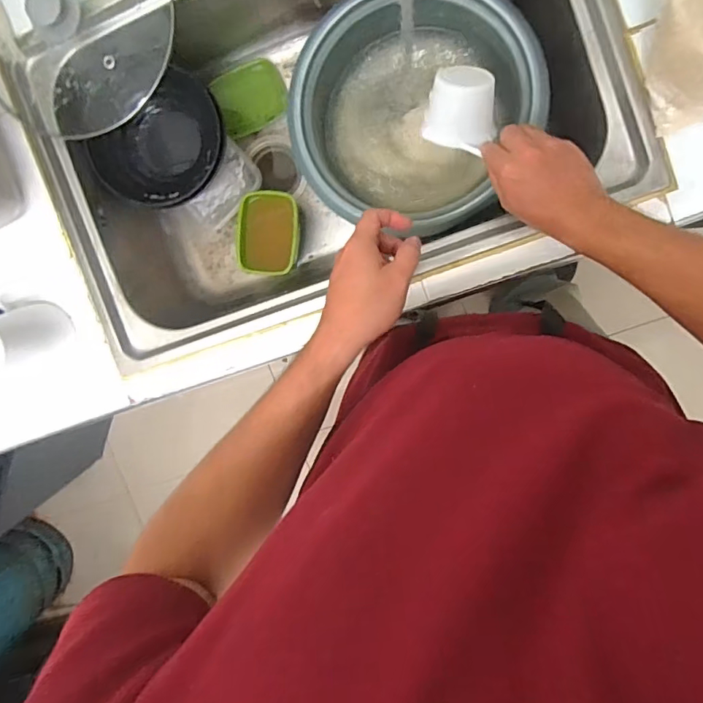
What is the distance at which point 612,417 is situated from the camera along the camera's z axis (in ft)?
0.940

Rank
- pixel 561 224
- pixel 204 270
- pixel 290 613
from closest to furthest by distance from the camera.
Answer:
pixel 290 613
pixel 561 224
pixel 204 270

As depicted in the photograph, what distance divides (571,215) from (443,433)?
0.882ft

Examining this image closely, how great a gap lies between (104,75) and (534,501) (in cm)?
61.5

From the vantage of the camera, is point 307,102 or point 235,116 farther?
point 235,116

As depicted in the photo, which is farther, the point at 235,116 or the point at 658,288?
the point at 235,116

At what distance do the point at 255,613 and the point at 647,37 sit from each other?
0.584 meters

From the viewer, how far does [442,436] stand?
0.278 metres

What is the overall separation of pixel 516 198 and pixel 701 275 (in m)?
0.166

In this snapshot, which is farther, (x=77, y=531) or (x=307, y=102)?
(x=77, y=531)

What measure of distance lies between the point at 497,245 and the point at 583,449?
0.319 m

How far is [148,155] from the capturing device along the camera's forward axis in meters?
0.669

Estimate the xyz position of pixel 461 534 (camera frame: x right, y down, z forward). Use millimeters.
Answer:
(47, 77, 221)

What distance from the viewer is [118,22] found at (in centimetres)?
53.2

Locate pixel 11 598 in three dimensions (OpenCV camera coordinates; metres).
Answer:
(-0.910, 0.653, 1.407)

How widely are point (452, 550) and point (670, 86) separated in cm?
47.8

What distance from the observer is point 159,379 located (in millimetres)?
641

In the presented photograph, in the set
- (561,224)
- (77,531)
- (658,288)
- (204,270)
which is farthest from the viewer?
(77,531)

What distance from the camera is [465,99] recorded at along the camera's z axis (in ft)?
1.673

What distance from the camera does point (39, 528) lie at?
152.3cm

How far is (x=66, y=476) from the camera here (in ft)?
4.738

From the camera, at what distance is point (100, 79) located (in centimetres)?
54.8

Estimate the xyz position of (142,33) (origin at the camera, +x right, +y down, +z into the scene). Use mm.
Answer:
(-232, -354, 524)
